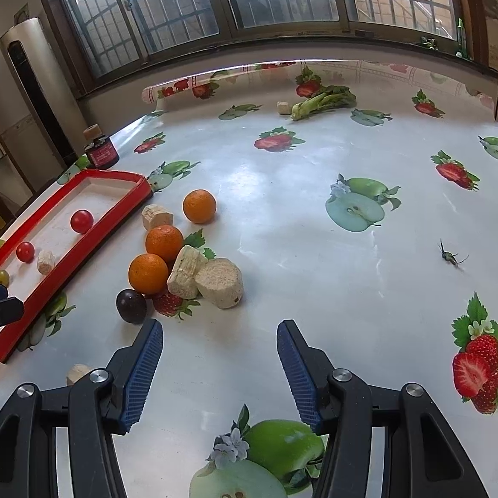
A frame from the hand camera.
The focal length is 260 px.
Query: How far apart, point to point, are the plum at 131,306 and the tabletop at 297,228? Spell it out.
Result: sixteen centimetres
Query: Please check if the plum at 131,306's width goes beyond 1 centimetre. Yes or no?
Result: yes
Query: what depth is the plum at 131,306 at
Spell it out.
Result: twenty centimetres
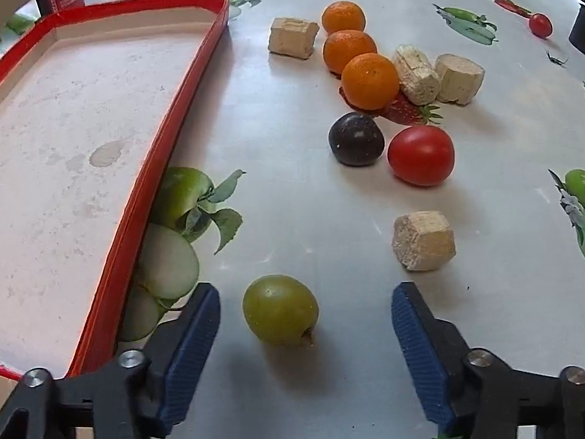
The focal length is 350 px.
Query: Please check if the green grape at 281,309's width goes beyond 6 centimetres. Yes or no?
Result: no
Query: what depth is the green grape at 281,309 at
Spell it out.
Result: eleven centimetres
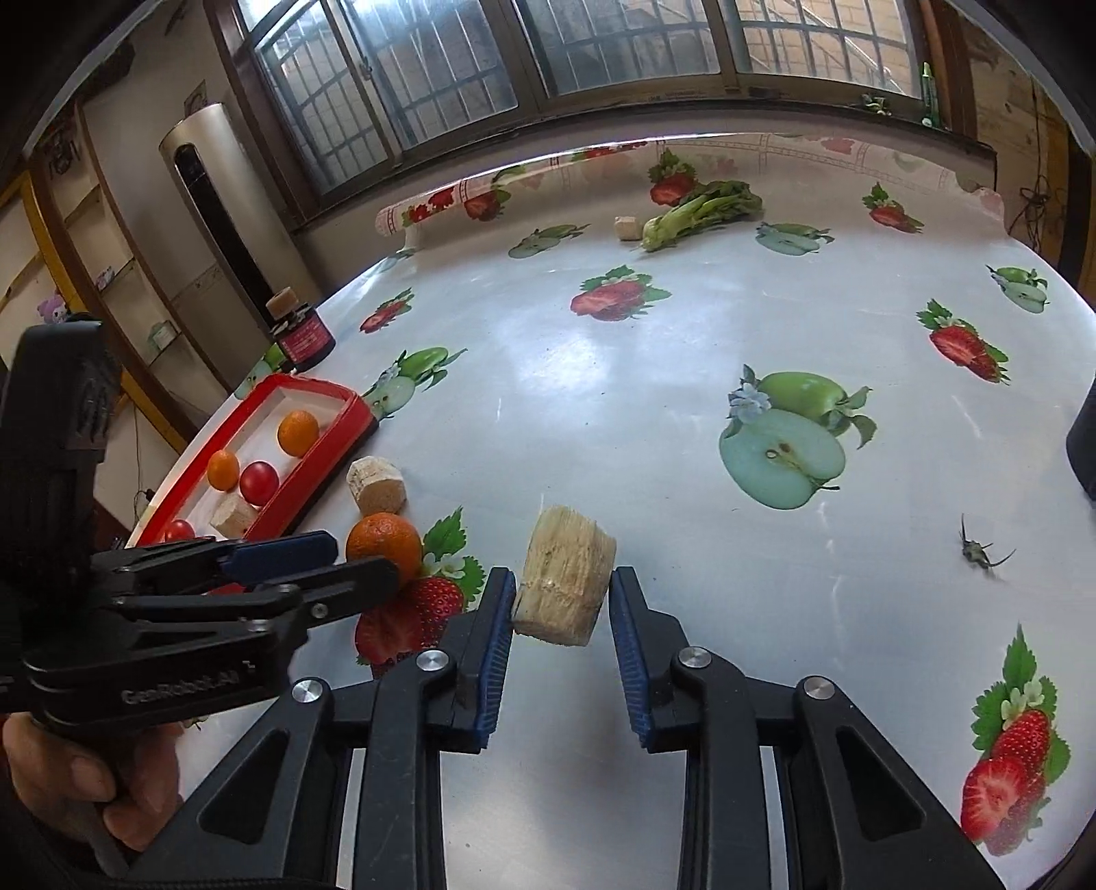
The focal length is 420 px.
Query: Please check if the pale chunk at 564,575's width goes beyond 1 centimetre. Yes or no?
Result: yes
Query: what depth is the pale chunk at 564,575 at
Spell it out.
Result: eleven centimetres
